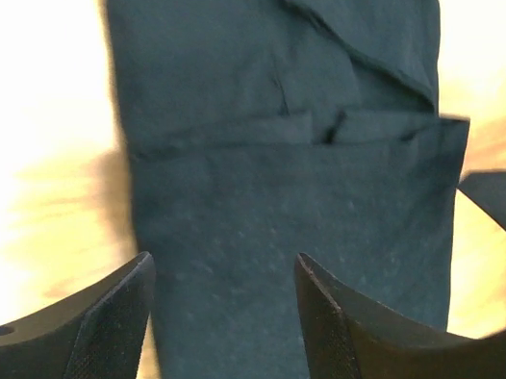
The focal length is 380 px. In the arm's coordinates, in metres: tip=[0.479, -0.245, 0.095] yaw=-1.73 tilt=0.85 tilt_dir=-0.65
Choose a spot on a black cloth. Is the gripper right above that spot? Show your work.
Black cloth: at (286, 131)
Spot straight below the gripper: (169, 231)
Gap right in the picture ≈ 0.076 m
Gap up in the picture ≈ 0.056 m
Picture right, in the arm's axes = (cos(yaw), sin(yaw)) = (cos(-1.73), sin(-1.73)) = (-0.159, -0.987)
Picture up, in the arm's axes = (-sin(yaw), cos(yaw)) = (0.987, -0.159)
Move = gap right × picture right + gap up × picture up = 0.076 × (-0.159, -0.987) + 0.056 × (0.987, -0.159) = (0.043, -0.084) m
Target = tip + move = (0.479, -0.245) + (0.043, -0.084) = (0.522, -0.329) m
Distance to move = √(0.043² + (-0.084)²) = 0.094 m
Lined up (within 0.02 m)? 0.094 ≥ 0.02, so no
